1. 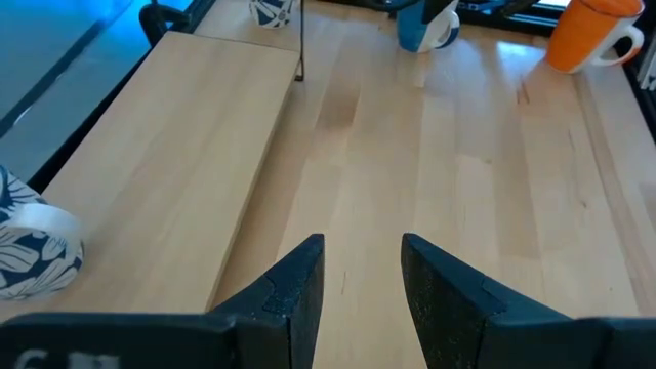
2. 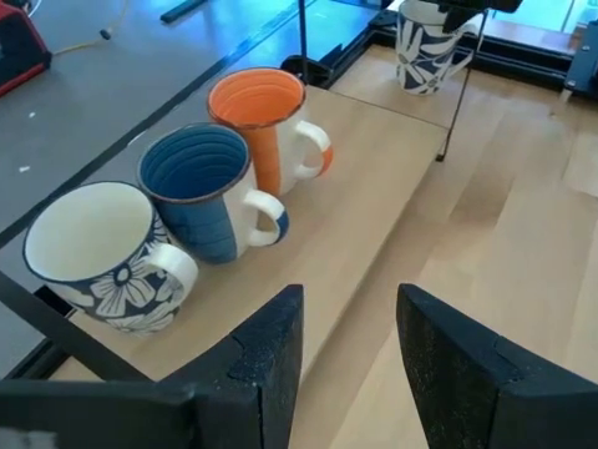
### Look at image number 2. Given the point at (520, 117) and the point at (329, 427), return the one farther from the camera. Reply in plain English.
Out of the point at (520, 117) and the point at (329, 427), the one further from the camera is the point at (520, 117).

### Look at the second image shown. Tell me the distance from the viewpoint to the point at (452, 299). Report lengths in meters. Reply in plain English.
The camera sees the point at (452, 299) at a depth of 0.382 m.

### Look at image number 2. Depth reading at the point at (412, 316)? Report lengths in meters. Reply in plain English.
The z-distance from the camera to the point at (412, 316) is 0.089 m.

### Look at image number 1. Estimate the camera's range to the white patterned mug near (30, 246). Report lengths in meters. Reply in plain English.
In camera coordinates, the white patterned mug near (30, 246) has a depth of 0.226 m.

